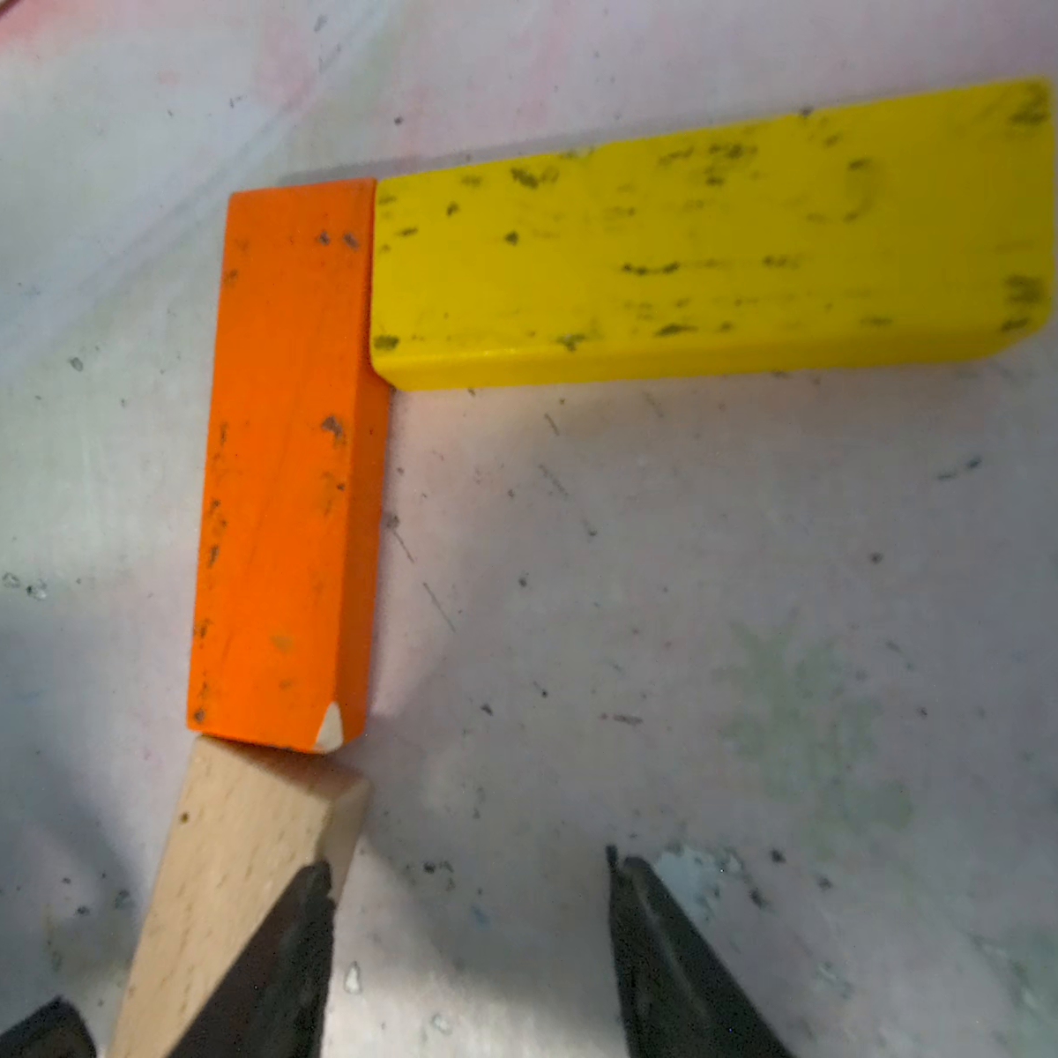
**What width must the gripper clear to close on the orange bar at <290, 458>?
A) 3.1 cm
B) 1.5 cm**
A) 3.1 cm

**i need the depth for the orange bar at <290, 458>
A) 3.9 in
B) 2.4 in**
A) 3.9 in

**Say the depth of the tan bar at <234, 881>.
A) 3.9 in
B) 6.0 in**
A) 3.9 in

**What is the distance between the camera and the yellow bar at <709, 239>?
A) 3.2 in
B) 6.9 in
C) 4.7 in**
A) 3.2 in

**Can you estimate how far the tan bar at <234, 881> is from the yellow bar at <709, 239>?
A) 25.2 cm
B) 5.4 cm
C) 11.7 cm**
C) 11.7 cm

